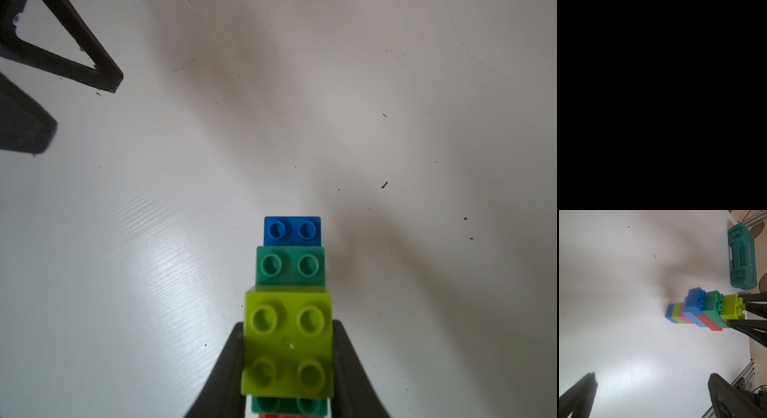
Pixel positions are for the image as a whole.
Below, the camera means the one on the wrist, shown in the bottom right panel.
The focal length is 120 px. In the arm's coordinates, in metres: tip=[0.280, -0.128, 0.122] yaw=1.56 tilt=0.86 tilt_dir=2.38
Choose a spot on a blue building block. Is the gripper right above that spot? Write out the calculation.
Blue building block: pixel (693, 312)
Where the gripper would land: (609, 354)
Error right in the image: about 0.119 m
Error up in the image: about 0.063 m
Image right, in the arm's axes = (cos(yaw), sin(yaw)) = (cos(1.56), sin(1.56)) = (0.011, 1.000)
Image up, in the arm's axes = (-sin(yaw), cos(yaw)) = (-1.000, 0.011)
Move = error right * image right + error up * image up = 0.119 * (0.011, 1.000) + 0.063 * (-1.000, 0.011) = (-0.062, 0.120) m
Target = tip + move = (0.280, -0.128) + (-0.062, 0.120) = (0.218, -0.008) m
Distance to move = sqrt((-0.062)^2 + 0.120^2) = 0.135 m
Lined up (within 0.02 m)? 0.135 >= 0.02, so no
